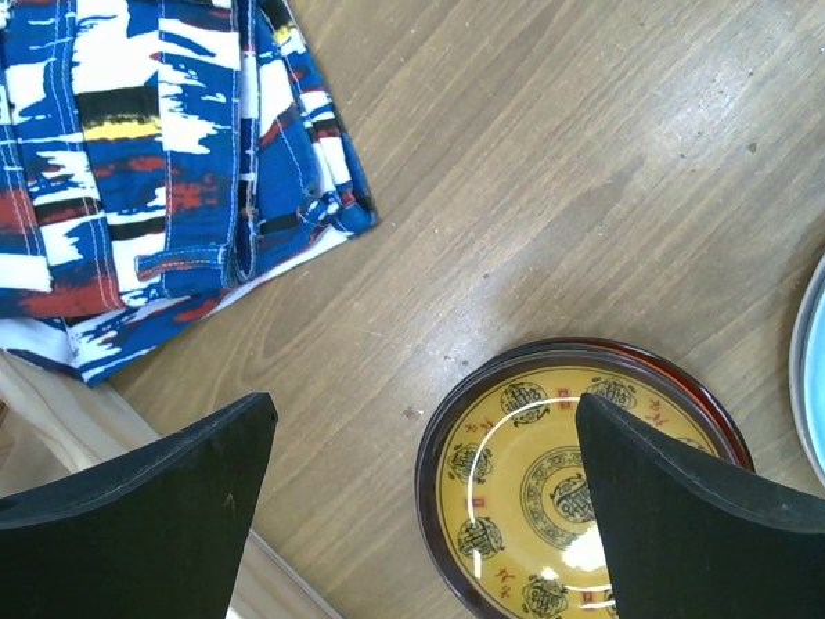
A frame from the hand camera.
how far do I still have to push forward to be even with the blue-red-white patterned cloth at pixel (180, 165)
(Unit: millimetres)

Roughly 176 mm.

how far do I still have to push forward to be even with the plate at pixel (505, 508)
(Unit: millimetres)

Roughly 29 mm.

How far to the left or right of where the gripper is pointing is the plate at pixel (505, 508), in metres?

0.036 m to the right.

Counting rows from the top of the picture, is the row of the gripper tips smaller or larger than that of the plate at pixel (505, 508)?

Smaller.

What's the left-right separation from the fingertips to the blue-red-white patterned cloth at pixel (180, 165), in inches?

5.4 in to the left.

